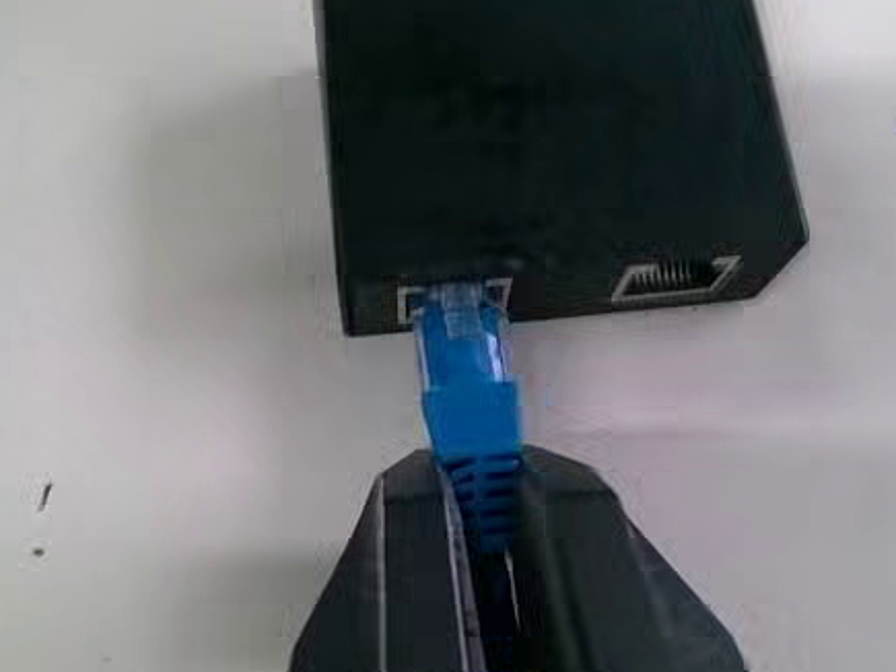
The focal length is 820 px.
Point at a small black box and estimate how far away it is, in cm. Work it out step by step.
Location: (553, 118)
Opposite edges: (329, 149), (776, 110)
Size in pixels = sqrt((776 - 329)^2 + (149 - 110)^2) = 449 px
Actual size: about 5.5 cm
Distance = focal length * actual size / size in pixels = 820 * 5.5 / 449 = 10.0 cm
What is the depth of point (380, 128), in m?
0.099
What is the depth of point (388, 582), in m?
0.071
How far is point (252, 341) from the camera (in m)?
0.115
